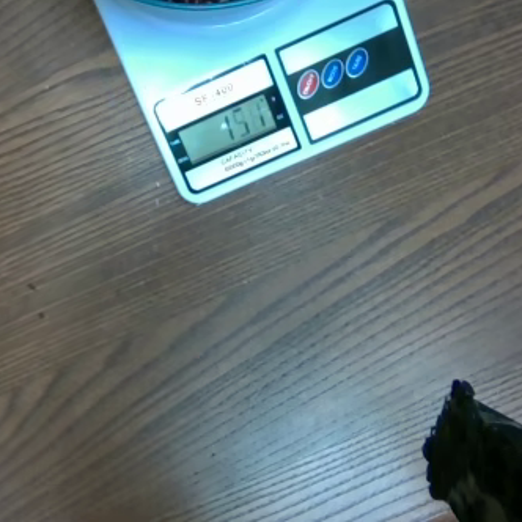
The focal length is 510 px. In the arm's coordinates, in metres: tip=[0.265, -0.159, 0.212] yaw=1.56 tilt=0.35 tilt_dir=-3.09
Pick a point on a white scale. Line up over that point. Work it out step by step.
White scale: pixel (268, 79)
Where the gripper would land: (208, 258)
Offset right in the image ≈ 0.032 m
Offset up in the image ≈ 0.103 m
Image right, in the arm's axes = (cos(yaw), sin(yaw)) = (cos(1.56), sin(1.56)) = (0.011, 1.000)
Image up, in the arm's axes = (-sin(yaw), cos(yaw)) = (-1.000, 0.011)
Move = offset right * image right + offset up * image up = 0.032 * (0.011, 1.000) + 0.103 * (-1.000, 0.011) = (-0.103, 0.033) m
New position = tip + move = (0.265, -0.159) + (-0.103, 0.033) = (0.162, -0.126) m
Distance to move = sqrt((-0.103)^2 + 0.033^2) = 0.108 m
Lined up before moving (within 0.02 m)? 0.108 >= 0.02, so no
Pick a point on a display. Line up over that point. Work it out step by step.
Display: pixel (242, 121)
Where the gripper would land: (208, 258)
Offset right in the image ≈ 0.019 m
Offset up in the image ≈ 0.080 m
Image right, in the arm's axes = (cos(yaw), sin(yaw)) = (cos(1.56), sin(1.56)) = (0.011, 1.000)
Image up, in the arm's axes = (-sin(yaw), cos(yaw)) = (-1.000, 0.011)
Move = offset right * image right + offset up * image up = 0.019 * (0.011, 1.000) + 0.080 * (-1.000, 0.011) = (-0.080, 0.020) m
New position = tip + move = (0.265, -0.159) + (-0.080, 0.020) = (0.185, -0.139) m
Distance to move = sqrt((-0.080)^2 + 0.020^2) = 0.082 m
Lined up before moving (within 0.02 m)? 0.082 >= 0.02, so no
